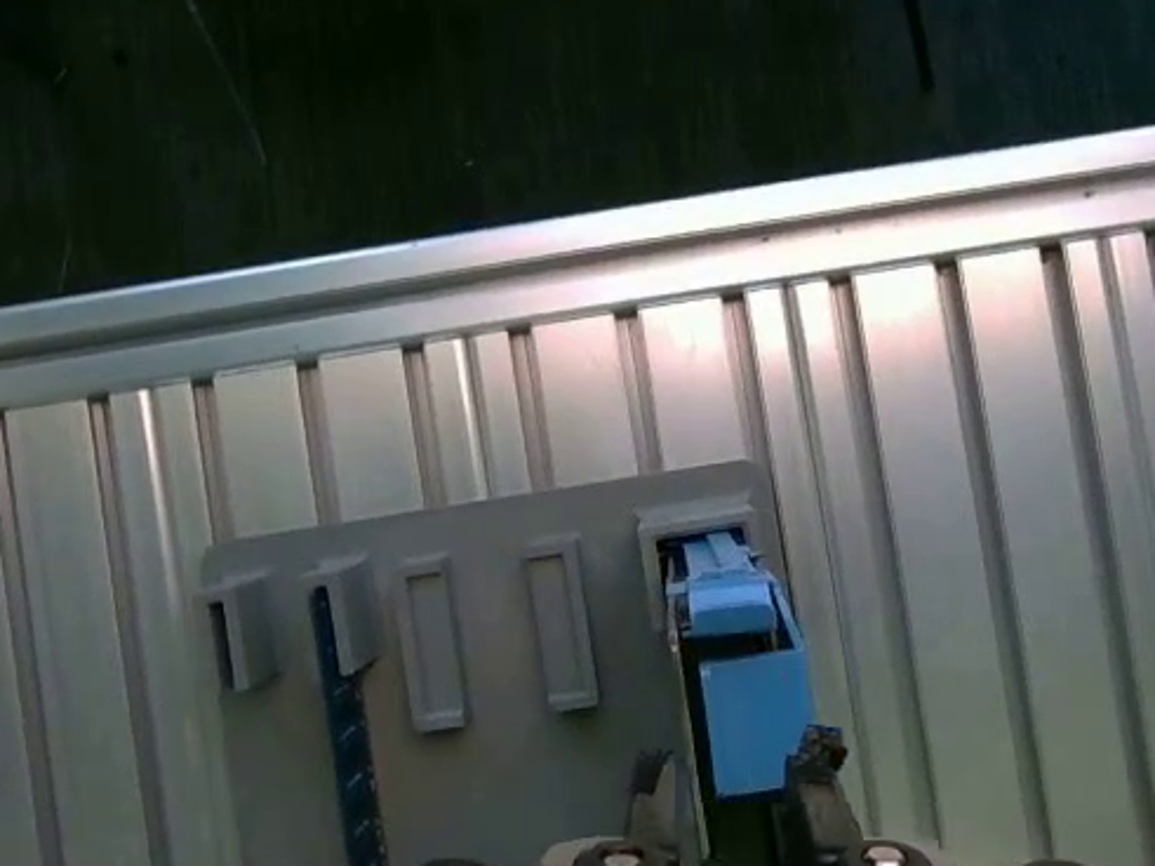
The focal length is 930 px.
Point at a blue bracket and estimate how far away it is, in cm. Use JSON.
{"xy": [735, 622], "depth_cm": 18.0}
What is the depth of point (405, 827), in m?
0.33
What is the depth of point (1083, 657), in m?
0.34
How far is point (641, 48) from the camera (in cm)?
117.2
